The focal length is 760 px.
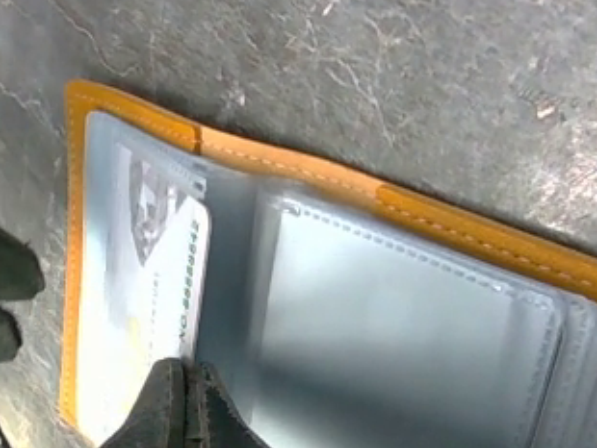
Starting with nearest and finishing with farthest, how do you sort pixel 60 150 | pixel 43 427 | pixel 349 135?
1. pixel 349 135
2. pixel 60 150
3. pixel 43 427

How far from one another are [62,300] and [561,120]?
15.9cm

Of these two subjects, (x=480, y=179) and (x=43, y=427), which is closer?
(x=480, y=179)

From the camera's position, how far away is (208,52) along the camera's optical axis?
0.16 meters

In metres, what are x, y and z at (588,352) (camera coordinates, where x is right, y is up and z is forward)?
(0.039, -0.018, 0.108)

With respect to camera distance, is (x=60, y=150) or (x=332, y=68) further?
(x=60, y=150)

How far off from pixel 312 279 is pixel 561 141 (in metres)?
0.05

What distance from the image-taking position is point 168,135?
0.17m

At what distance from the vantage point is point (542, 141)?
0.12 m

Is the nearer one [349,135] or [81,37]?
[349,135]

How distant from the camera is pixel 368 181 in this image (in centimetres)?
13.5

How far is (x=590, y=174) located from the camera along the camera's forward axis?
111mm

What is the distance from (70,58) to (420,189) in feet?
0.38

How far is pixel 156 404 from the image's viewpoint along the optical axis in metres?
0.11

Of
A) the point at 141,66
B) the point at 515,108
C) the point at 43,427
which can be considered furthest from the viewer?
the point at 43,427

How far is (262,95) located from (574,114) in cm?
6.2

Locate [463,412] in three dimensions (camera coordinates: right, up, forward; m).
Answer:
(0.026, -0.030, 0.122)

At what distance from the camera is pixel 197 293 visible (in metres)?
0.15

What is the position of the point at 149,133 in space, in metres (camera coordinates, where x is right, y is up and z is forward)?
(-0.034, 0.021, 0.172)

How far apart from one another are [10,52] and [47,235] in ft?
0.19

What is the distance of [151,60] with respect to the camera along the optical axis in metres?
0.18

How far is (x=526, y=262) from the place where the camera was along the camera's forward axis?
0.382ft

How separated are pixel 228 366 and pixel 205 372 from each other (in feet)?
0.07
